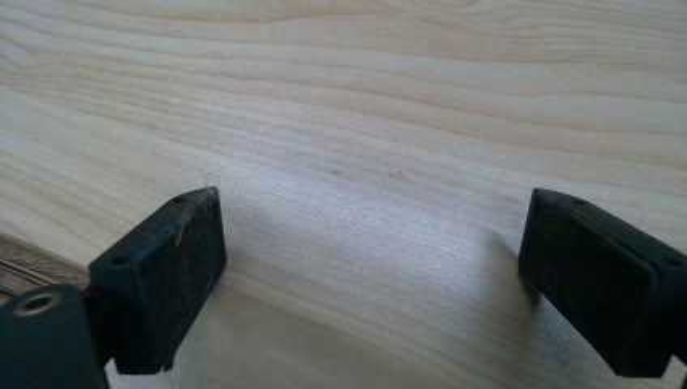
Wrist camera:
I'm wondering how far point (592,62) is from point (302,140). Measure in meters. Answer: 0.116
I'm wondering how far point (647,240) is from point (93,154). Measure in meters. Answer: 0.149
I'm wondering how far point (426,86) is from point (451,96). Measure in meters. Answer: 0.010
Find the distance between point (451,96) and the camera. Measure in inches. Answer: 5.0
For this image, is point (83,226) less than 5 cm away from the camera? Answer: nope
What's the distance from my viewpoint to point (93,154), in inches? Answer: 4.6
